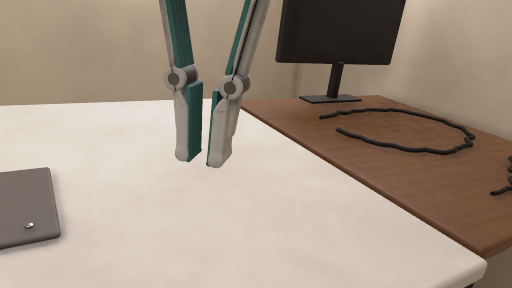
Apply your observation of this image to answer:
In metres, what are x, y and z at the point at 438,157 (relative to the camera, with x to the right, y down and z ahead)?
(0.585, 0.043, 1.172)

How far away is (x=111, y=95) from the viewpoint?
6.633ft

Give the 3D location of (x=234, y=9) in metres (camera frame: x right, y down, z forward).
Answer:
(-0.130, -0.811, 2.203)

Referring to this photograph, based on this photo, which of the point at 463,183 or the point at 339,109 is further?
the point at 339,109

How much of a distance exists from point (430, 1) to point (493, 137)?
706 mm

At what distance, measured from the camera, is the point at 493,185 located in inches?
39.91

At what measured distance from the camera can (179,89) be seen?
0.256 m

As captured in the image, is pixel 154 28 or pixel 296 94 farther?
pixel 296 94

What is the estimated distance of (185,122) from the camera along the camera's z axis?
0.863ft

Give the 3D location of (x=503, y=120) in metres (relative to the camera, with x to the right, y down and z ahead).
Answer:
(1.018, -0.097, 1.503)

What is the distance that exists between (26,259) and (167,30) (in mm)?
437

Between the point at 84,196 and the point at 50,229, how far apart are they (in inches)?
4.76

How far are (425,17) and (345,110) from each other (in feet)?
2.118

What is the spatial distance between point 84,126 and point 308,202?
2.097ft

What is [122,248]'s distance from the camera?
55.0 cm

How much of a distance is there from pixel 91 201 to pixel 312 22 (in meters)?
1.160

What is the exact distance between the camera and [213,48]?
2.227 meters

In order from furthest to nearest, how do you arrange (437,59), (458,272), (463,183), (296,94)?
(296,94) > (437,59) > (463,183) > (458,272)

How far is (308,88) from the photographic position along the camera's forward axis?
8.312ft

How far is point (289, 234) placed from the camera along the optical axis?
2.078 feet

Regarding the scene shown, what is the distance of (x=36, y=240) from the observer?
53.5cm

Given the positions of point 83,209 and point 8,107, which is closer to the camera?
point 83,209

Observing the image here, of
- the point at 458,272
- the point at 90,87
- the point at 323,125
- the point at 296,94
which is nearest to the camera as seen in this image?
the point at 458,272
